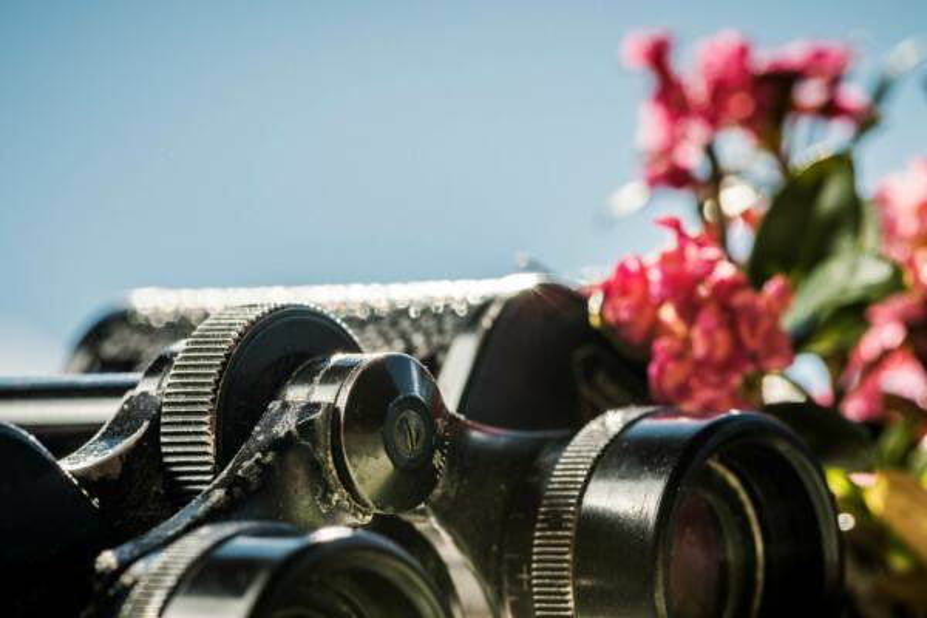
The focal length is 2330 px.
The real-world distance between the knurled focus ring at (200, 396) and the flower cluster at (733, 96) is approximately 0.17 meters.
Comparing the knurled focus ring at (200, 396) with the plant stem at (716, 198), the nearer to the camera is the knurled focus ring.
Of the green leaf at (808, 221) and pixel (73, 521), the camera is farther from the green leaf at (808, 221).
Of the two, pixel (450, 530) and the flower cluster at (733, 96), the one nearest the camera is pixel (450, 530).
The distance of the plant stem at (716, 198) from the green leaf at (808, 221) is about 0.03 meters.
Along the camera's viewing axis, pixel (807, 203) is 0.44 meters out.
Measured point to point, pixel (839, 203) and pixel (73, 521) are 0.18 meters apart.
